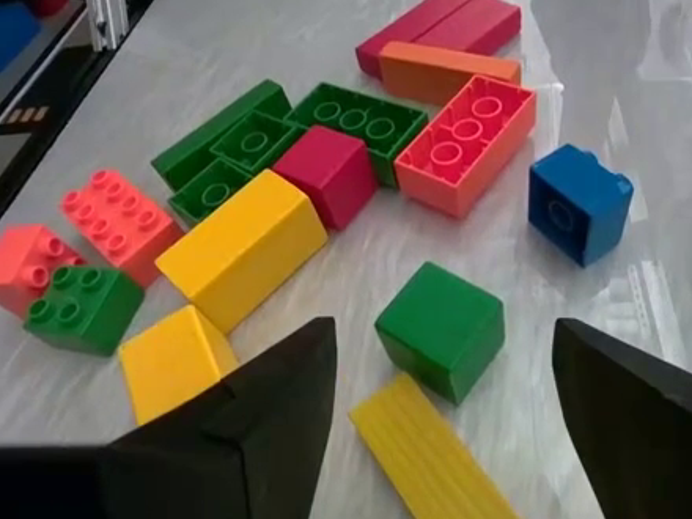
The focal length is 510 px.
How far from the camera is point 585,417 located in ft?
0.29

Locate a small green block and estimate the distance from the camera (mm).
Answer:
(441, 332), 157 mm

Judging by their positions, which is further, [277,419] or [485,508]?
[485,508]

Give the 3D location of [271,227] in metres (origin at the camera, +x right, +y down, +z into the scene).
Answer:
(-0.028, -0.013, 0.202)

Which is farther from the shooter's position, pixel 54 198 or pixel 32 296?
pixel 54 198

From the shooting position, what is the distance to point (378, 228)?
22.7 cm

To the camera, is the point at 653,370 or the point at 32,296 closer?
the point at 653,370

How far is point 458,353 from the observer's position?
0.500ft

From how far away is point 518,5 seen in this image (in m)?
0.30

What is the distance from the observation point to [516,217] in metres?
0.21

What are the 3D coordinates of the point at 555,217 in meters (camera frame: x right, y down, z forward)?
(0.079, -0.016, 0.185)

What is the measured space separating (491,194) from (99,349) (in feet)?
0.59

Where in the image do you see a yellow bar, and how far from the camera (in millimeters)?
[420,442], 156 millimeters

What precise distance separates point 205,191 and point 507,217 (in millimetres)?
138

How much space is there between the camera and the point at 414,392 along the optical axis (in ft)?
0.54

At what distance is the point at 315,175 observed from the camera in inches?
8.45

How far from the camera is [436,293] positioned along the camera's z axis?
165 millimetres

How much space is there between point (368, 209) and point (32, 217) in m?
0.20

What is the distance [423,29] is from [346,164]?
0.12 meters
